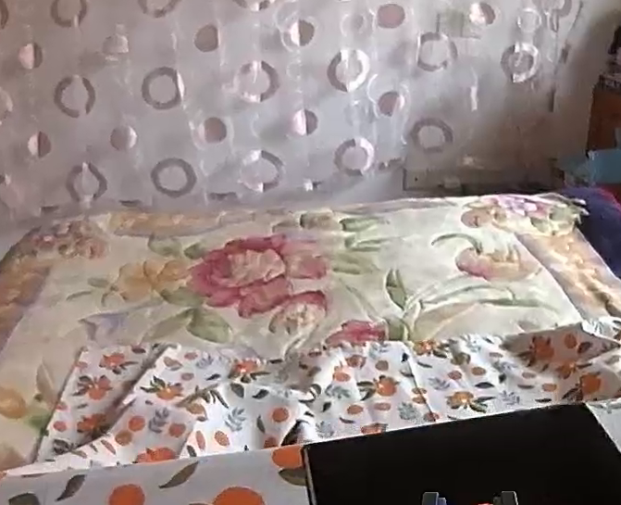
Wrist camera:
Prompt: How far from the camera would you say the surface at x=383, y=453 is in inches?
Response: 8.6 inches

Prompt: How far from the camera would you say the surface at x=617, y=36 is in inches?
Response: 74.6 inches

Prompt: How far from the camera would you say the surface at x=48, y=164 is in inches?
Response: 76.0 inches

Prompt: How far from the camera would you say the surface at x=456, y=498 is in inches?
Response: 8.8 inches

